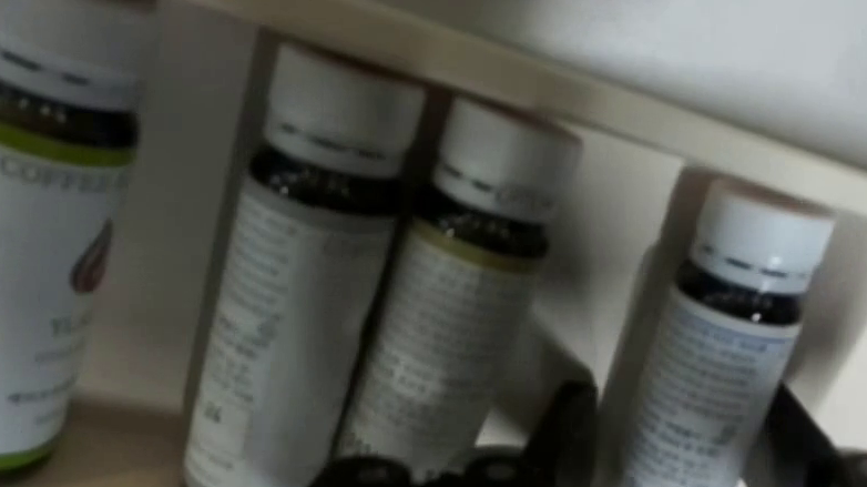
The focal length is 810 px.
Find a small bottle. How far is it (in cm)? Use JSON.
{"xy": [727, 327], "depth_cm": 14.0}
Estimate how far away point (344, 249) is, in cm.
12.7
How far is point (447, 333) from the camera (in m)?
0.13
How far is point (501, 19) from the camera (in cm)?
13.4
